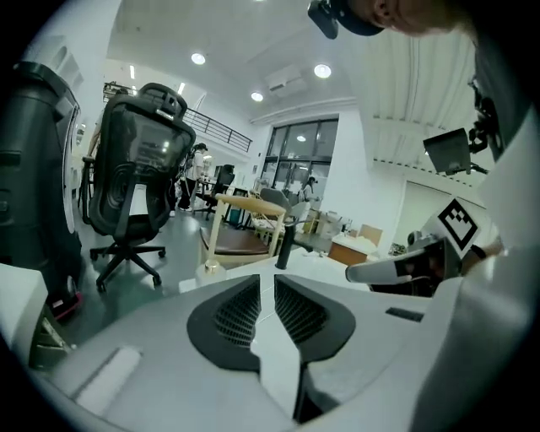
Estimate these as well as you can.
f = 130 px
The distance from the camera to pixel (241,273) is 1.2 feet.
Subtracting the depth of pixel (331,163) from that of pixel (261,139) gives 6.6 feet.
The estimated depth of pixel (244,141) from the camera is 19.4 feet.
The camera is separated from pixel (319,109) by 13.2 feet.
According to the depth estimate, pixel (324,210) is 12.7 feet from the camera.
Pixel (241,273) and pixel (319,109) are 19.7 feet apart.
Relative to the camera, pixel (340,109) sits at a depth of 11.6 feet.
